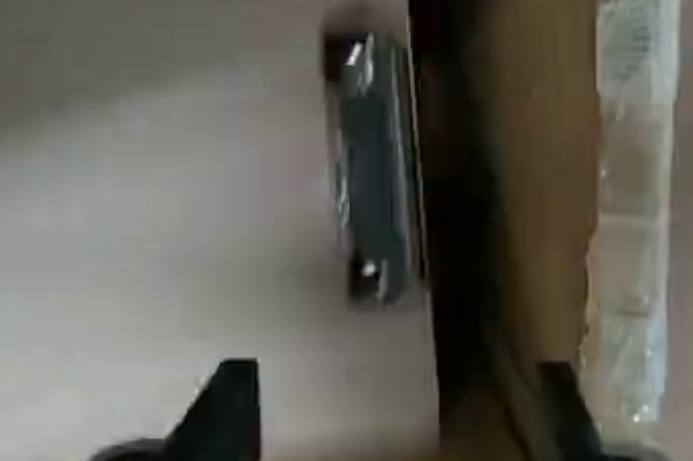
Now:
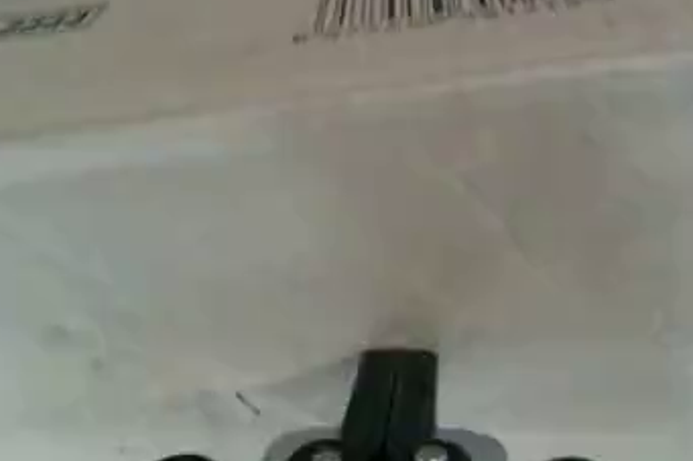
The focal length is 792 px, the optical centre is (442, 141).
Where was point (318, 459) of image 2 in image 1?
on the gripper
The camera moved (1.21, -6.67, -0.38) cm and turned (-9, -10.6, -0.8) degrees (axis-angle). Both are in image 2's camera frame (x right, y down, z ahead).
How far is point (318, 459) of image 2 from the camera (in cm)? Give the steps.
Same point in image 1: it moves with the camera, so can't triangulate
Depth ~ 10.7 cm
